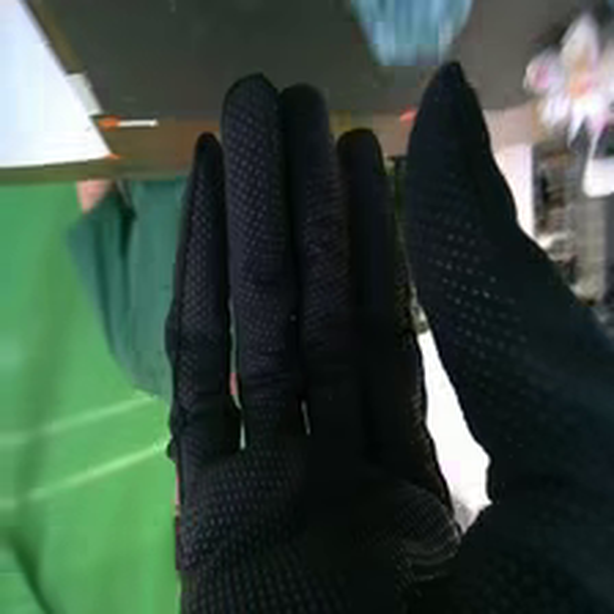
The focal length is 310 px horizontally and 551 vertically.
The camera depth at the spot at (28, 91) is 173 mm.
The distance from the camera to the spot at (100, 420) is 1120 mm.
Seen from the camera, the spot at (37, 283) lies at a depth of 1039 mm.
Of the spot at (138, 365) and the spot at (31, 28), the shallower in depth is the spot at (31, 28).
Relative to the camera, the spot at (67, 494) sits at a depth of 1082 mm.
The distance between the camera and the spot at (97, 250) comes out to 694 mm.
